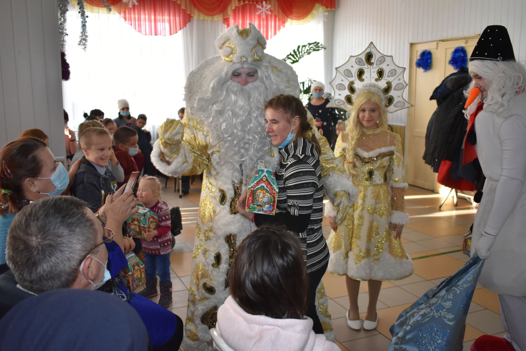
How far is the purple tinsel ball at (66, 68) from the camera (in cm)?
365.8
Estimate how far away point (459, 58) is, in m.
5.91
